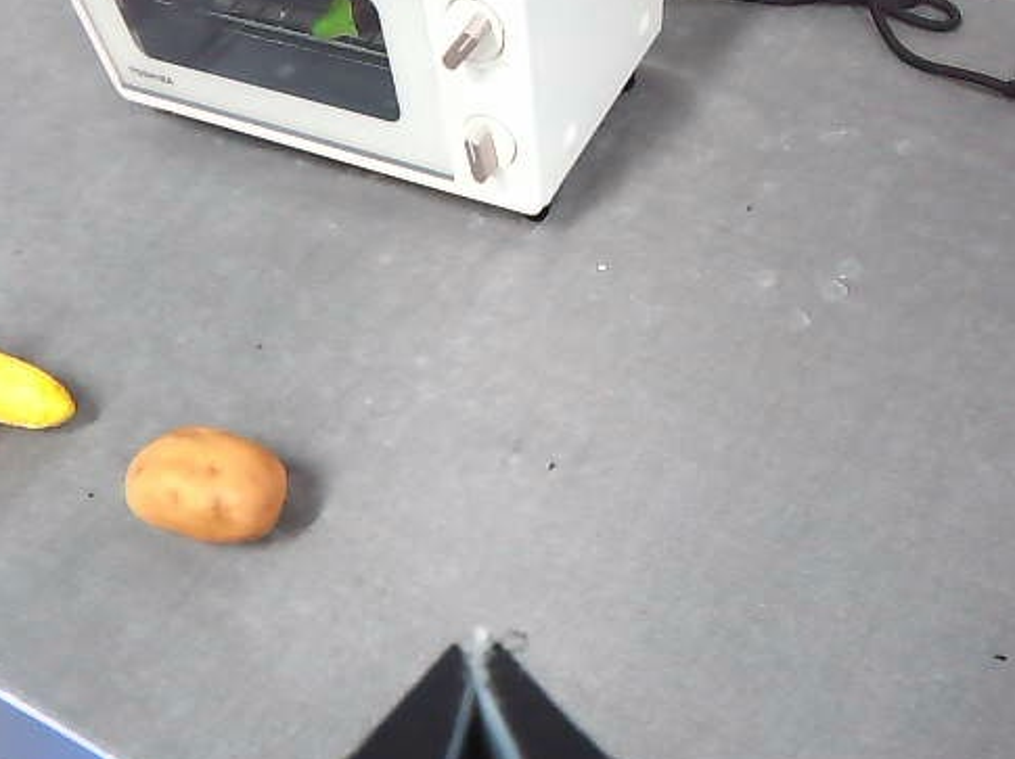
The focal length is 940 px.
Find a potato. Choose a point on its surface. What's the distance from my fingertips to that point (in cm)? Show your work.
Where the fingertips would meet: at (478, 665), depth: about 13.4 cm
Potato: at (208, 486), depth: about 50.3 cm
Forward = object depth - fingertip depth = 50.3 - 13.4 = 36.9 cm
Right of the fingertips: about -14.4 cm
Down from the fingertips: about -2.5 cm
Distance = sqrt(forward^2 + right^2 + down^2) = sqrt(36.9^2 + (-14.4)^2 + (-2.5)^2) = 39.7 cm
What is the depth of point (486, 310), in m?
0.612
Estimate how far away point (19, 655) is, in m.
0.522
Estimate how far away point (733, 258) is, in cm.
61.2
